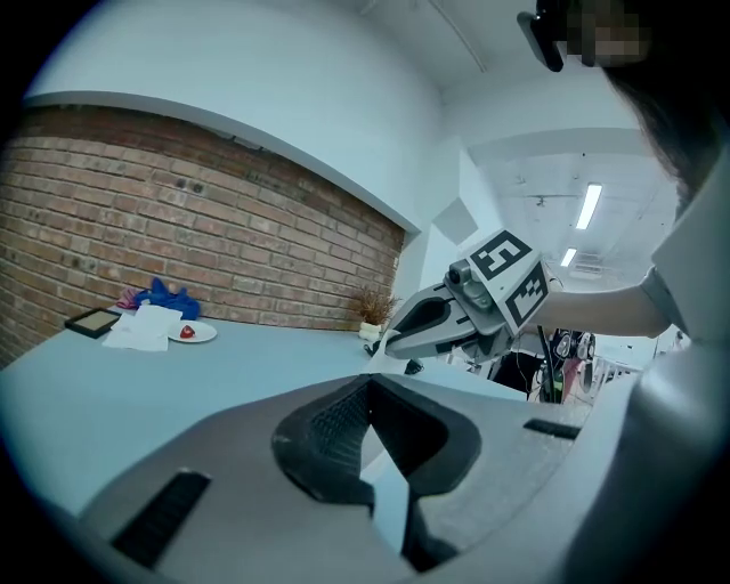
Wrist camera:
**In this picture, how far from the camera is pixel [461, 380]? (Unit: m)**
about 0.530 metres

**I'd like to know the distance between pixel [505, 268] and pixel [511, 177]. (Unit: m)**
about 3.067 metres

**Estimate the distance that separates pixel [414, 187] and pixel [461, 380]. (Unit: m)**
about 1.016 metres

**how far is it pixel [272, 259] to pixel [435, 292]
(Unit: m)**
about 0.633 metres

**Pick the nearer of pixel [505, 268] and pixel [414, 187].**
pixel [505, 268]

